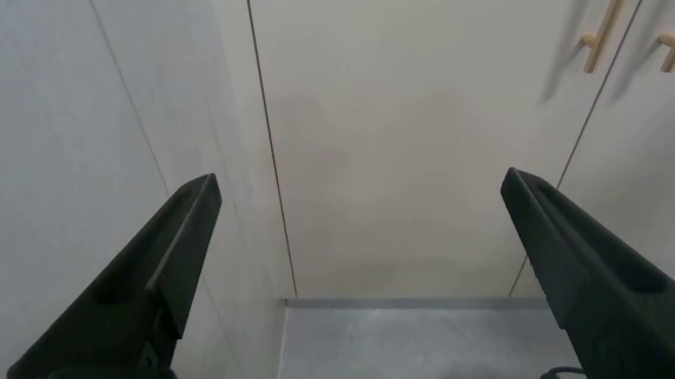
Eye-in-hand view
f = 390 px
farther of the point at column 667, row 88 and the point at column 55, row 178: the point at column 667, row 88
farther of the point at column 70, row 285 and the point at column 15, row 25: the point at column 70, row 285
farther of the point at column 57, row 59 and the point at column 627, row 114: the point at column 627, row 114
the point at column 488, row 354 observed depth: 739 millimetres
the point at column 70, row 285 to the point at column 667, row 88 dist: 599 millimetres
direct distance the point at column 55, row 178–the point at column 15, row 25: 60 millimetres
